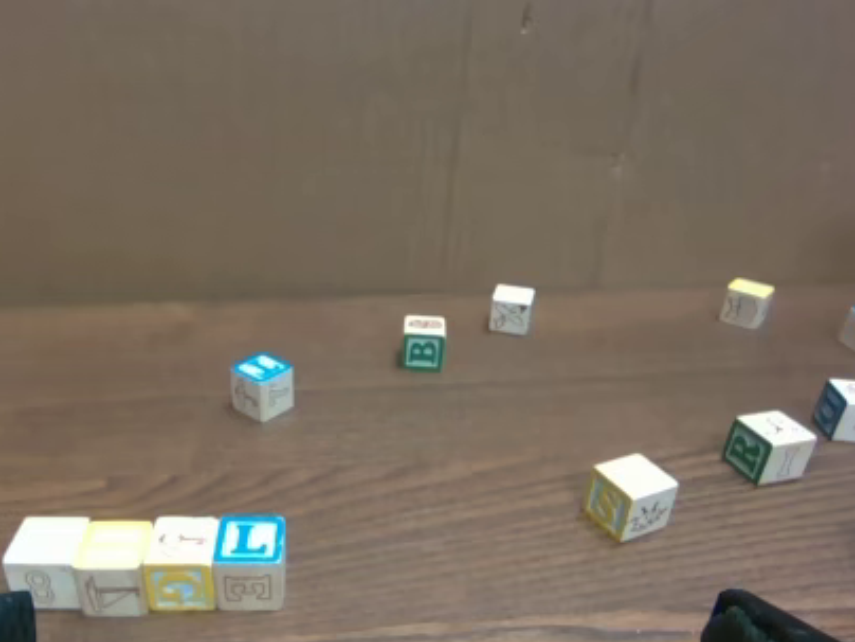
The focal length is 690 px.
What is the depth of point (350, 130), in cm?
54.4
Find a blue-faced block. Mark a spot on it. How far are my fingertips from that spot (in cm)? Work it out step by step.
Where the fingertips would meet: at (332, 628), depth ~ 9.5 cm
Blue-faced block: at (248, 547), depth ~ 30.1 cm
Forward = object depth - fingertip depth = 30.1 - 9.5 = 20.6 cm
Right of the fingertips ~ -3.9 cm
Down from the fingertips ~ 3.8 cm
Total distance = sqrt(forward**2 + right**2 + down**2) = sqrt(20.6**2 + (-3.9)**2 + 3.8**2) = 21.3 cm
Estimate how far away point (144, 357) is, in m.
0.52
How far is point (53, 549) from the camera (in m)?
0.30
